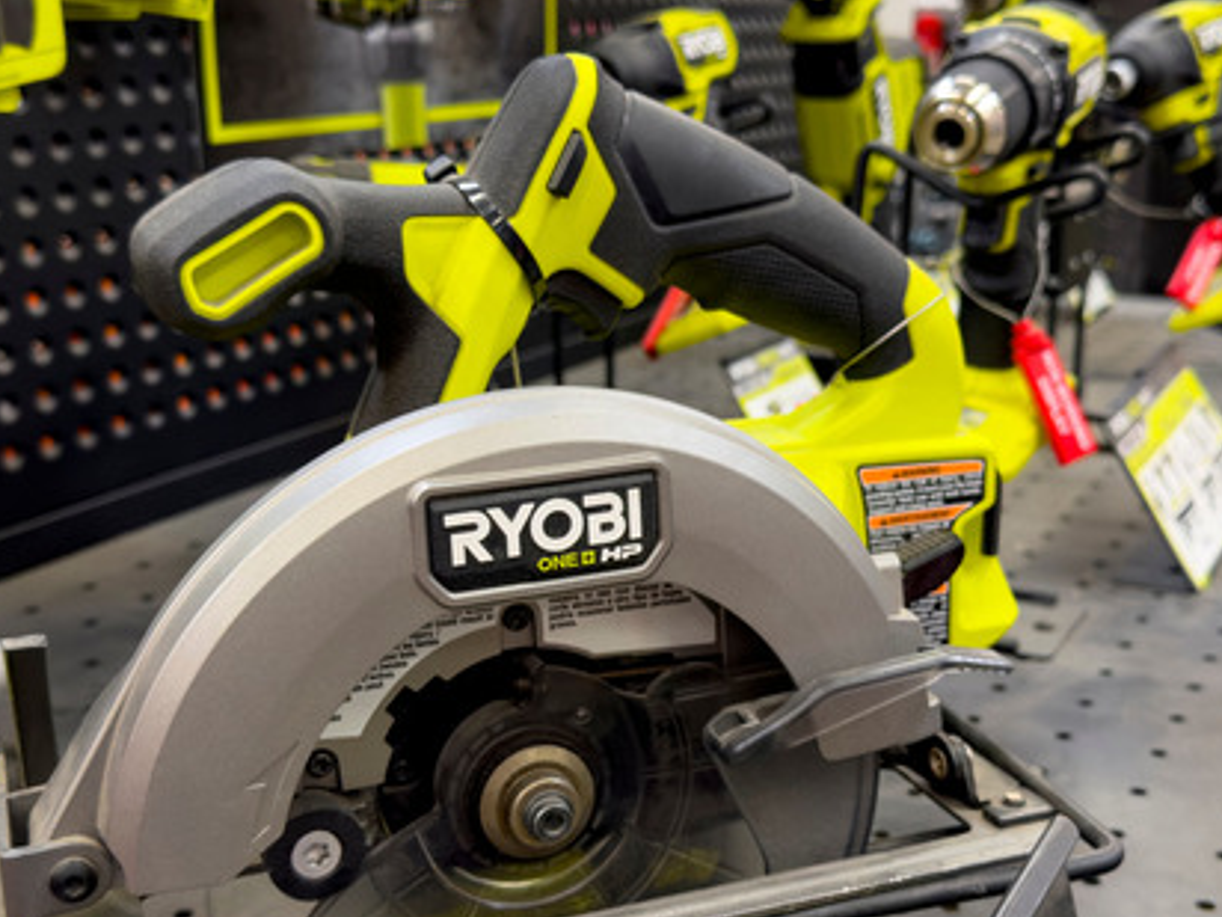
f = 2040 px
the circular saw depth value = 482 mm
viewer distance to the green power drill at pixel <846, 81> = 1161 mm
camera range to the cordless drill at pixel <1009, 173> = 865 mm
